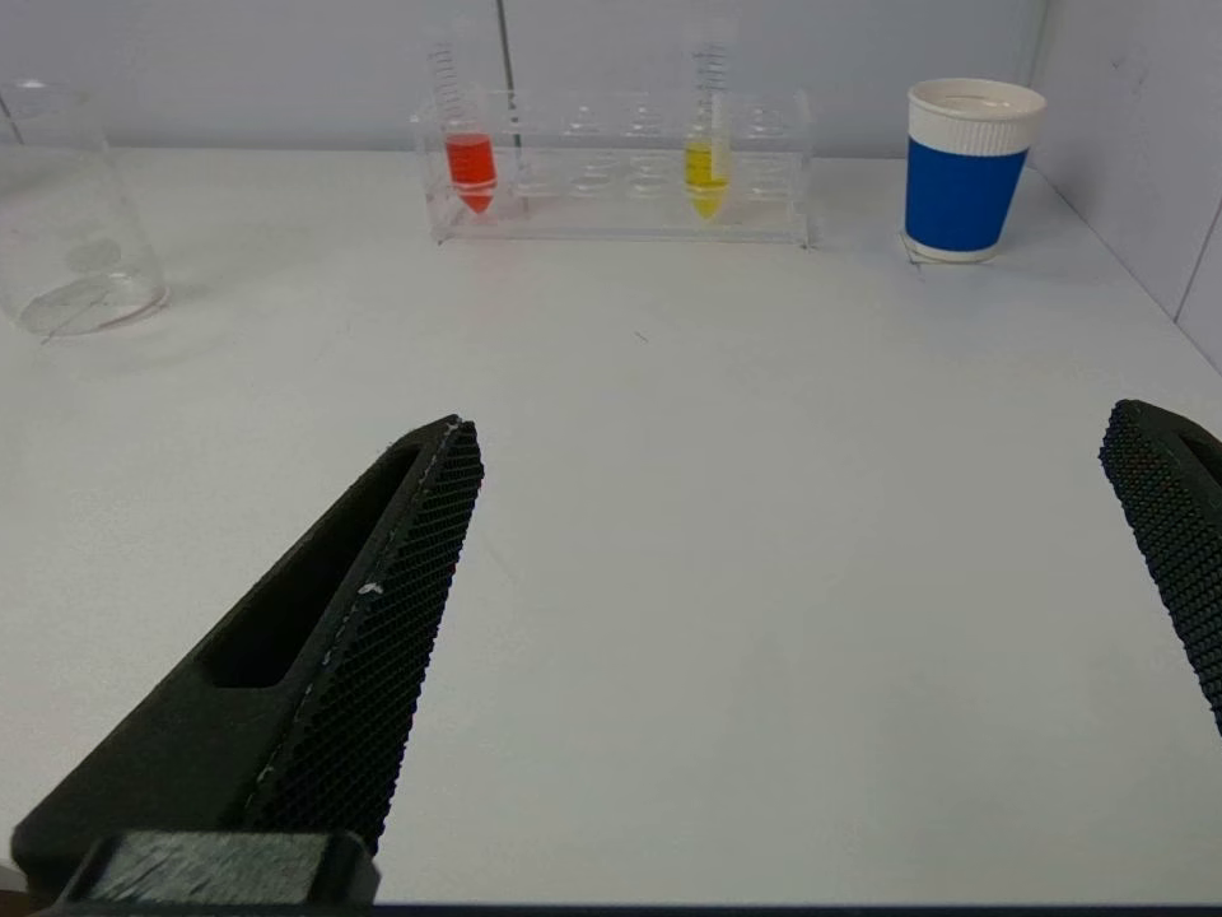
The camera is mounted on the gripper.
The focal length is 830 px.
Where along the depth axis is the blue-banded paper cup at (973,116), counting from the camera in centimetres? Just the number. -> 44.5
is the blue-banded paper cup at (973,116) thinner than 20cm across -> yes
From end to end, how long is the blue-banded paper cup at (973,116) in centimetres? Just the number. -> 10.7
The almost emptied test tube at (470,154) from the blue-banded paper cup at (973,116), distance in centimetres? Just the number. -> 29.3
